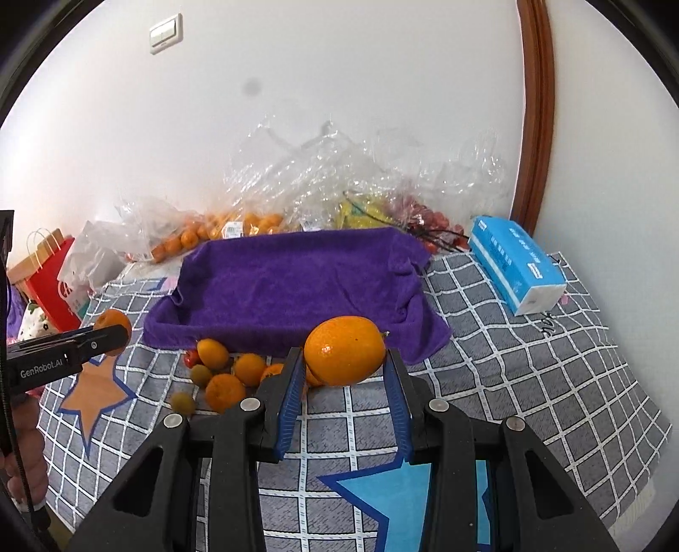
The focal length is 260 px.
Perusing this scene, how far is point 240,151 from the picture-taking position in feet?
1.315

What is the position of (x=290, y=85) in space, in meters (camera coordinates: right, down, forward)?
(-0.102, -0.386, 0.379)

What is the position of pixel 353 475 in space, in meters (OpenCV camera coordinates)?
(0.007, 0.152, 0.176)

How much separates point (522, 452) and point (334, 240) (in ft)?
1.286

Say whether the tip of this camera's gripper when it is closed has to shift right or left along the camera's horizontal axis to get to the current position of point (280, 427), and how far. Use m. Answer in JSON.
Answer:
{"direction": "left", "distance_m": 0.020}

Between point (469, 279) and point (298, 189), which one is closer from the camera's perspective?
point (469, 279)

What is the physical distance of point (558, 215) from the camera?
0.414m

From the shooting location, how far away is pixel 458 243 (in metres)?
0.424

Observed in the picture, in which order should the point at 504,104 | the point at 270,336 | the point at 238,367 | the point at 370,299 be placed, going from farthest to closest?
the point at 504,104, the point at 370,299, the point at 270,336, the point at 238,367

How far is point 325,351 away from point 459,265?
1.062 ft

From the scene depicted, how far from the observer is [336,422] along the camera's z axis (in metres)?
0.217

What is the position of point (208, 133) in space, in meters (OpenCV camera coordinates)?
(-0.284, -0.325, 0.423)

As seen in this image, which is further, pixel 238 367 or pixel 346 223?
pixel 346 223

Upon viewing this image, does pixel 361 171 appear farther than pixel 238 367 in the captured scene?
Yes

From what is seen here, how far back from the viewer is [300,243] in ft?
1.376

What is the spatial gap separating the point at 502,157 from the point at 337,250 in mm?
446

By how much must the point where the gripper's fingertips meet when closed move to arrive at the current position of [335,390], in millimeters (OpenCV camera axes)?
(-9, 62, 115)

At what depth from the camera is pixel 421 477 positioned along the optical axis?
0.552 ft

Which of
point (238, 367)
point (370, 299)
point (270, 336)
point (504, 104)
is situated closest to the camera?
point (238, 367)

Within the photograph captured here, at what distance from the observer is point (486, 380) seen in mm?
226

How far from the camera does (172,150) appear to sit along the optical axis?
0.431 meters

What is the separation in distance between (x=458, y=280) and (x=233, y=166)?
437mm

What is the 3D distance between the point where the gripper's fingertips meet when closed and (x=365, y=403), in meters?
0.125

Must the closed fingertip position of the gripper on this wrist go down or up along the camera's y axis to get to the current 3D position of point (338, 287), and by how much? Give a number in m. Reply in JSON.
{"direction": "up", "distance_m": 0.040}

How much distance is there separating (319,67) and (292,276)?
0.397m

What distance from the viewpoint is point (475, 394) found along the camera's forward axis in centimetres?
21.5

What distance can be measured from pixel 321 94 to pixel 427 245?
0.347 meters
